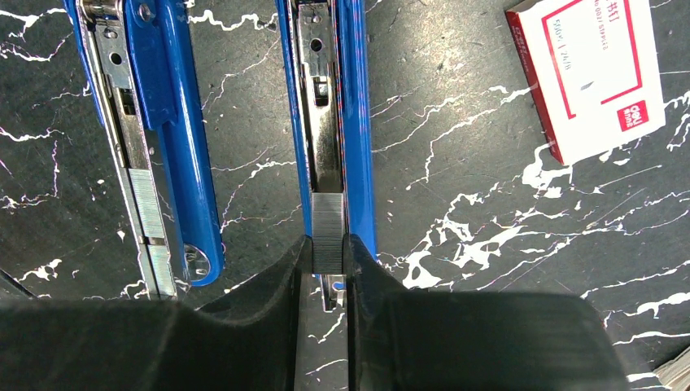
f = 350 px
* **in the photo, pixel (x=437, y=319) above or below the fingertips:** Below
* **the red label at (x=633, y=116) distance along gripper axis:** 2.9cm
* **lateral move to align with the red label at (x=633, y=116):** 12.2cm to the right
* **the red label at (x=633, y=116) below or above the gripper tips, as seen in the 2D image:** Above
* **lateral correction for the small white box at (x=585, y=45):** Right
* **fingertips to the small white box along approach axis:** 4.0cm
